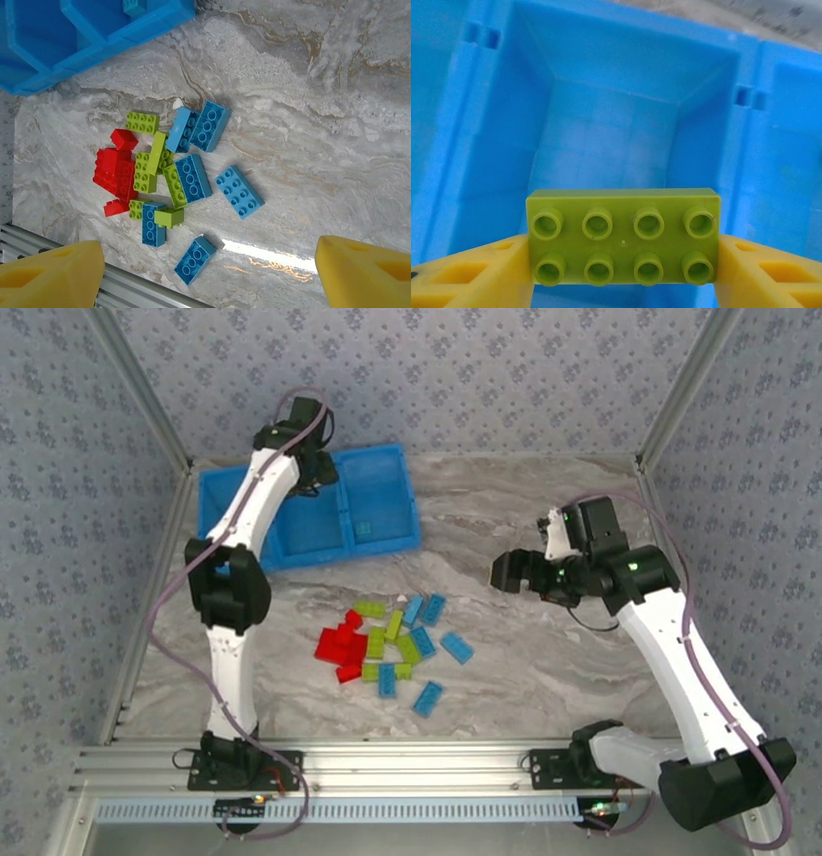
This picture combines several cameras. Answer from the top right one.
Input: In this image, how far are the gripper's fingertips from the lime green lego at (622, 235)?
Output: 14 mm
